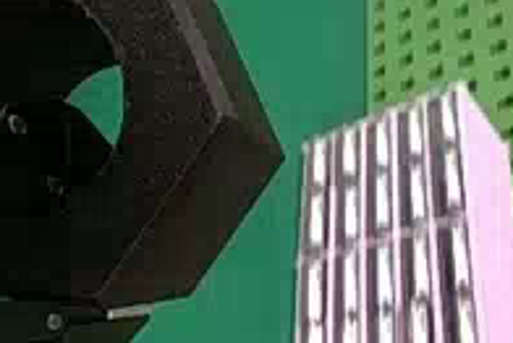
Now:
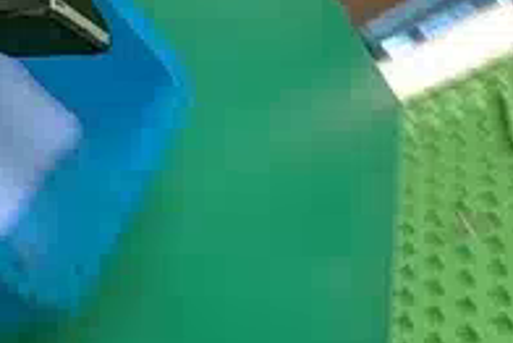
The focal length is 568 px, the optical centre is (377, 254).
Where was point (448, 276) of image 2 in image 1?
[419, 26]
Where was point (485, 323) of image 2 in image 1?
[449, 63]
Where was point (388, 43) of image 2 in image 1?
out of view
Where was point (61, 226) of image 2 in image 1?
out of view
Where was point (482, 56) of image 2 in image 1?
out of view
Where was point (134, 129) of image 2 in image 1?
out of view
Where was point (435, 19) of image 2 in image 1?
out of view
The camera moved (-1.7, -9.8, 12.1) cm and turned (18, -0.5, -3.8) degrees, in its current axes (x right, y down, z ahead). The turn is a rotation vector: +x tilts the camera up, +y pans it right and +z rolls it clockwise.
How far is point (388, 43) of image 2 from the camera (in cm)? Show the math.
Same point in image 1: out of view, so can't triangulate
Estimated depth ≈ 288.4 cm
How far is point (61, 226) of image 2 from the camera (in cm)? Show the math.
Same point in image 1: out of view, so can't triangulate
Estimated depth ≈ 35.2 cm
